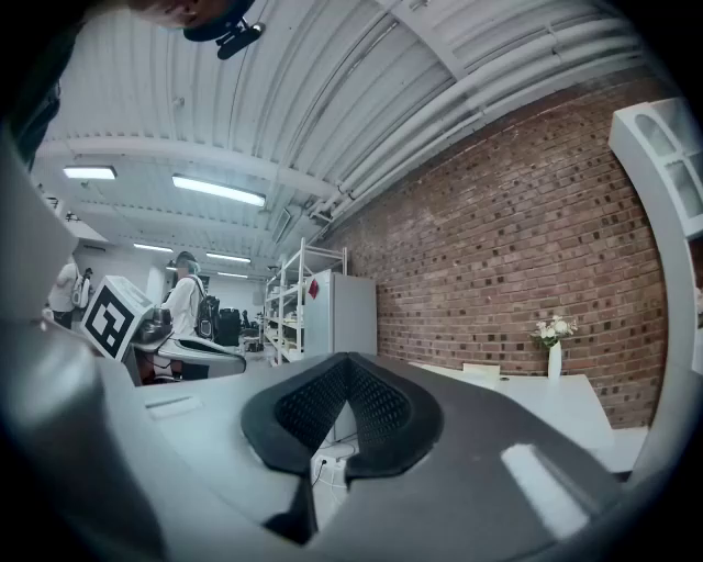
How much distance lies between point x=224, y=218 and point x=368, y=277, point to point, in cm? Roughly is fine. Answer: ~329cm
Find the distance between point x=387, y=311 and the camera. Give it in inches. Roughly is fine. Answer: ~62in
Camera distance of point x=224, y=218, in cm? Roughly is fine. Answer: ~294cm
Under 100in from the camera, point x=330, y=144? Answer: Yes
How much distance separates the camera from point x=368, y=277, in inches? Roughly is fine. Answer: ~74in
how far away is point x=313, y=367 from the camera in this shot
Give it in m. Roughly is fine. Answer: ~0.09m
